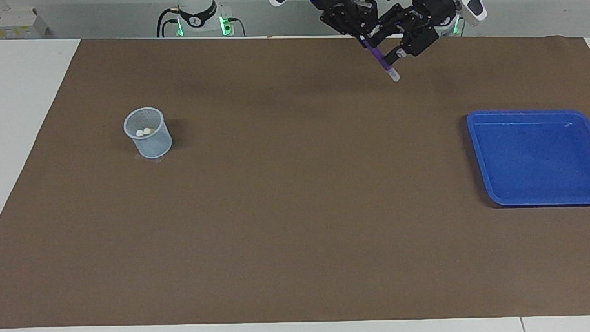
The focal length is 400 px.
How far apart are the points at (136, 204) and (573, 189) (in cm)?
103.8
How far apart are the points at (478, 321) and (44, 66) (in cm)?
129.7
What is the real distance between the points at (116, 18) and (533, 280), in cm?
199.4
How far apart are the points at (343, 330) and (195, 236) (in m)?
0.37
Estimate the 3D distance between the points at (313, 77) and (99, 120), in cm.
58.7
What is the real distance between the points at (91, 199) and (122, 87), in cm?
33.6
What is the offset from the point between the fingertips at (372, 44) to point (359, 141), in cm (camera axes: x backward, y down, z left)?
-26.1, 20.5, -0.1
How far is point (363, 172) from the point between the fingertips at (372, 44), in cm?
34.8
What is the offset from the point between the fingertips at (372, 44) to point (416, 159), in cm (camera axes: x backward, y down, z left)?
-23.4, 24.9, -14.0
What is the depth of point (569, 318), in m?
0.79
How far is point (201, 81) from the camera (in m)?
1.13
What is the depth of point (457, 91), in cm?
112.5
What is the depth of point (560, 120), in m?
1.07
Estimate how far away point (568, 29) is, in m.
2.13
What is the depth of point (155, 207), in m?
0.92
